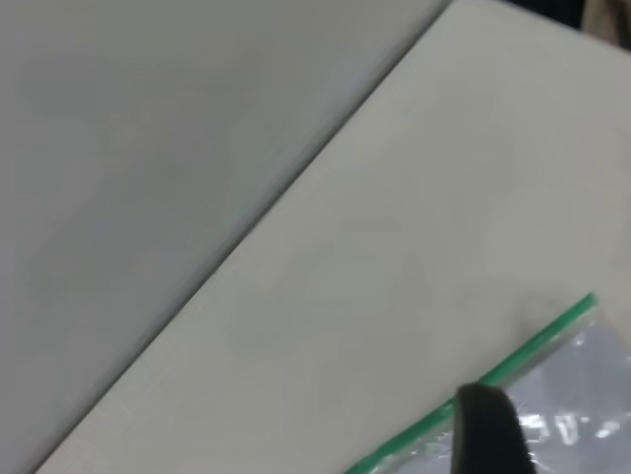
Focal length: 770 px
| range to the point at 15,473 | 54 cm. |
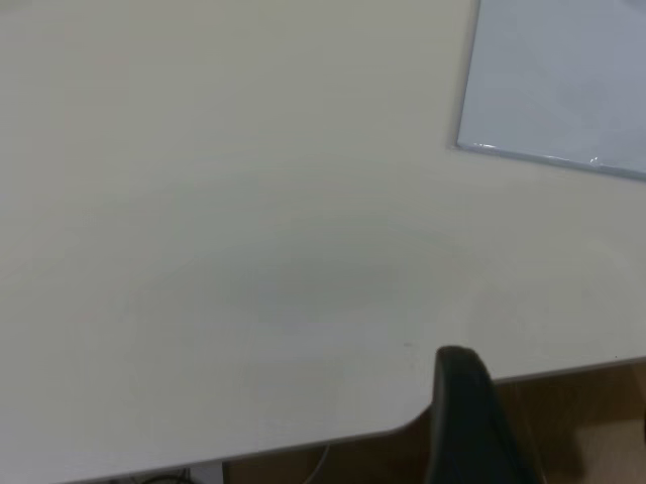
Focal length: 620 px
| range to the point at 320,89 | 59 cm. |
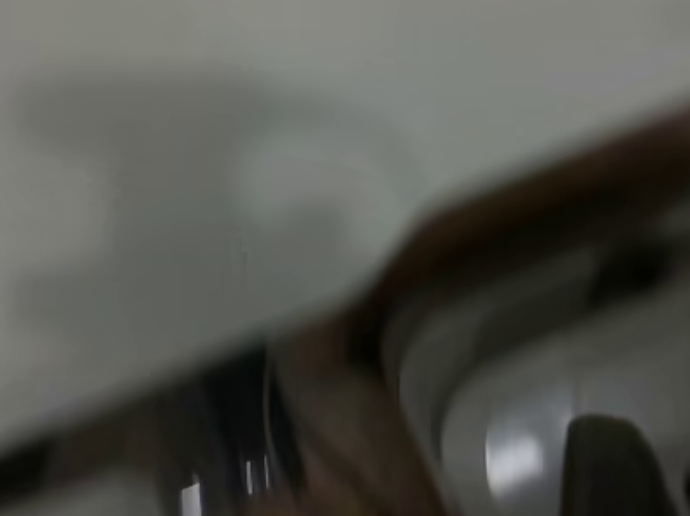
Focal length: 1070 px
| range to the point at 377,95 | 44 cm. |
